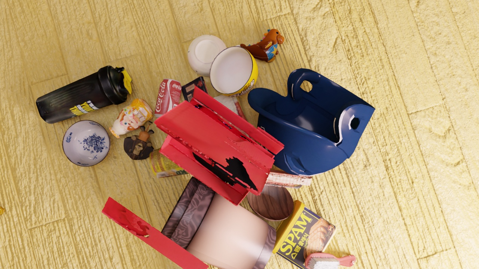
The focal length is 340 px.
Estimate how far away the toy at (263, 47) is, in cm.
87.4
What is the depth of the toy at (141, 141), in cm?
83.5
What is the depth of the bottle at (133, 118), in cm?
84.1
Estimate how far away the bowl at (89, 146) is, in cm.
84.4
